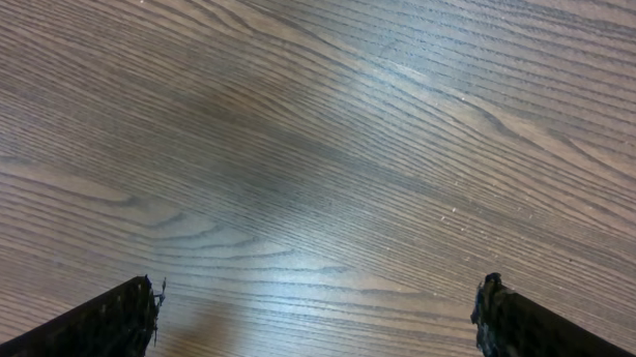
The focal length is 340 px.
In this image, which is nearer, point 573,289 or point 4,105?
point 4,105

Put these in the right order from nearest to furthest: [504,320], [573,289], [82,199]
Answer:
[504,320] < [82,199] < [573,289]

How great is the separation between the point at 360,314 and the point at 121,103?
258 millimetres

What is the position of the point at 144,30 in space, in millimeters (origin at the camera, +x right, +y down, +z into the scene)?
(-119, -101, 229)

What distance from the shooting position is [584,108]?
247 mm

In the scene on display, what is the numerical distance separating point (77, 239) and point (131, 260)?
0.149 feet

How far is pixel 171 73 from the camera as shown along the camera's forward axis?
238mm

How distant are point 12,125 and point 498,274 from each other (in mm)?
403

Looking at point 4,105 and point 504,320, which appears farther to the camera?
point 4,105

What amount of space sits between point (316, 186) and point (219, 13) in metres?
0.14

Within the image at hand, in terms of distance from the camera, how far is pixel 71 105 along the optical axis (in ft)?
0.80

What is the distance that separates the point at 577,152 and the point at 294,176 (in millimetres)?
220

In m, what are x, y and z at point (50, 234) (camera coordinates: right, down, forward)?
(-0.219, 0.046, 0.273)

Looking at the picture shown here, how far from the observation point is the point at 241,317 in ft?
0.98

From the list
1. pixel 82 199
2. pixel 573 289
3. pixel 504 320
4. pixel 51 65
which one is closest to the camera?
pixel 504 320

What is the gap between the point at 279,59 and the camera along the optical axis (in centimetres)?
23.6

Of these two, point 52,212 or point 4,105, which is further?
point 52,212

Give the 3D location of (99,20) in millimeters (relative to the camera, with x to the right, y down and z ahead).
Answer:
(-148, -107, 227)

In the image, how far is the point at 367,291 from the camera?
292mm

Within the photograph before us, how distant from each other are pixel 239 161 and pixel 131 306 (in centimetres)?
17.8

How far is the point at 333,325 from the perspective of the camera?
0.30 meters

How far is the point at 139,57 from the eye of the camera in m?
0.23

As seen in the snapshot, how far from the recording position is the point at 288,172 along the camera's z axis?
260 mm
